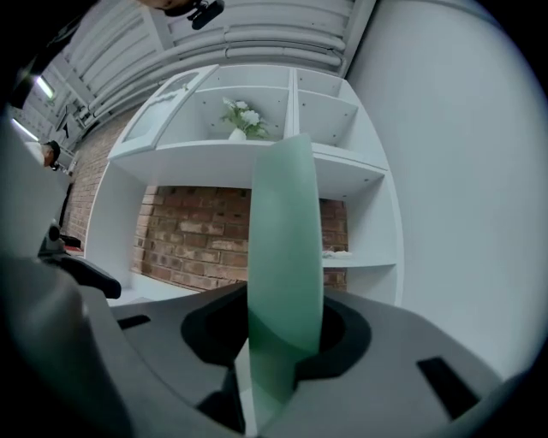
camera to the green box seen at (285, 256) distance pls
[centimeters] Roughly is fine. 6cm.
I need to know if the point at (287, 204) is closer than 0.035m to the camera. No.
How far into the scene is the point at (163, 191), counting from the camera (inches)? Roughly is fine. 22in.
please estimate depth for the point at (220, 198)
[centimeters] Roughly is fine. 56cm.
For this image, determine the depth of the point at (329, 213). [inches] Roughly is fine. 23in.
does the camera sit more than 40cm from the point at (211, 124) Yes.
